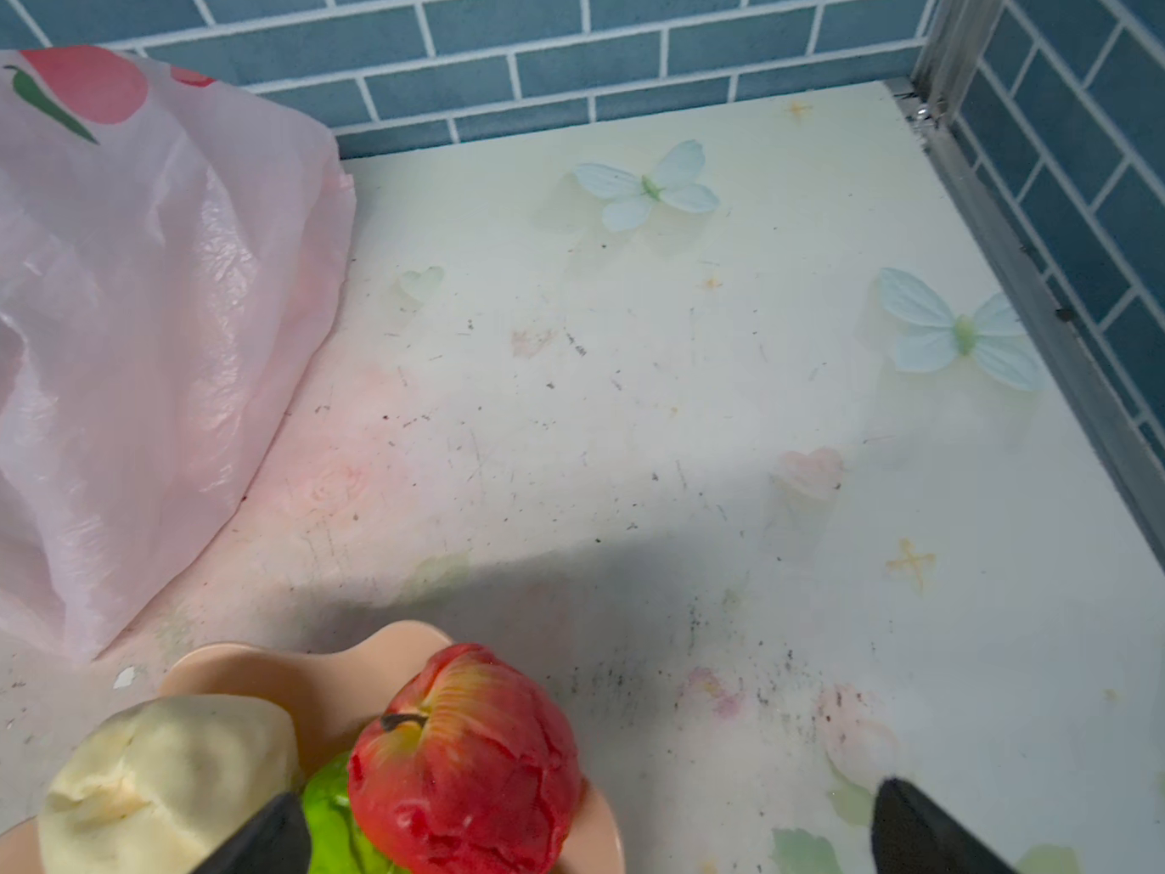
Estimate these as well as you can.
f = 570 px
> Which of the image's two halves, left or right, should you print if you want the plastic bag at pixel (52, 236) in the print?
Left.
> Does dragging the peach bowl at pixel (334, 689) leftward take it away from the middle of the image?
Yes.
